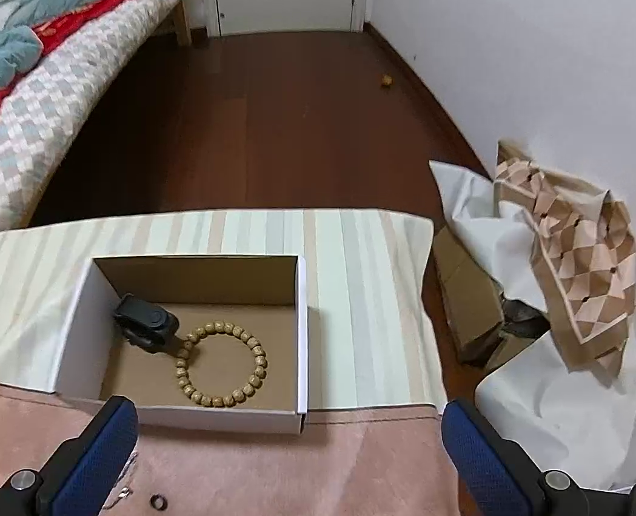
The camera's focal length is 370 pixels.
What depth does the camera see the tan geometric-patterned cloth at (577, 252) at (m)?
0.584m.
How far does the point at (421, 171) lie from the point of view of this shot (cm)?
118.5cm.
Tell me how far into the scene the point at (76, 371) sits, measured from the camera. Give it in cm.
23.3cm.
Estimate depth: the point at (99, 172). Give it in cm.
111.4cm.
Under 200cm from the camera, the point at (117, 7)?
Yes.
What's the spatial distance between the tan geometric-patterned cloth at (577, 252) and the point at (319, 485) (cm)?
62.6cm.
